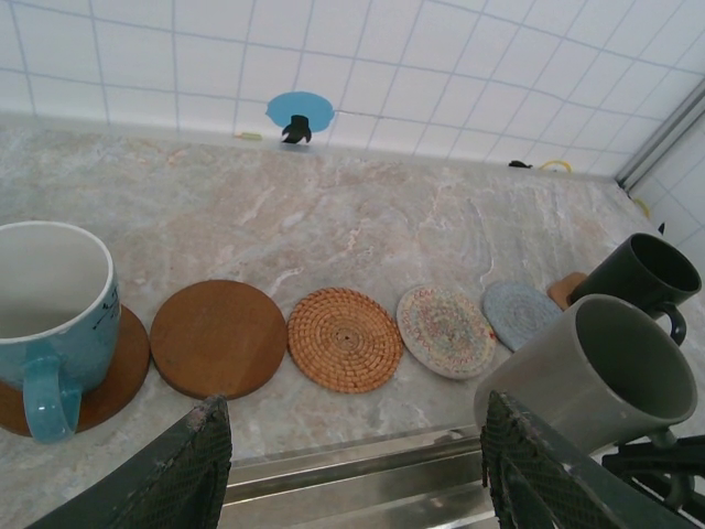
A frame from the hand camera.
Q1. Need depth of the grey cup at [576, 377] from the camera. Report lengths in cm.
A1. Somewhere near 23.0 centimeters.

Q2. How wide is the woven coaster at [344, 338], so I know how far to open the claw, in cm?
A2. I'd estimate 10.5 centimeters.

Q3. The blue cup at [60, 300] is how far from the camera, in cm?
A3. About 28.7 centimeters from the camera.

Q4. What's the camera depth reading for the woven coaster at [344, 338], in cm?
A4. Close to 39.1 centimeters.

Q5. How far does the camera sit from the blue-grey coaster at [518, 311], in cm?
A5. Looks like 47.4 centimeters.

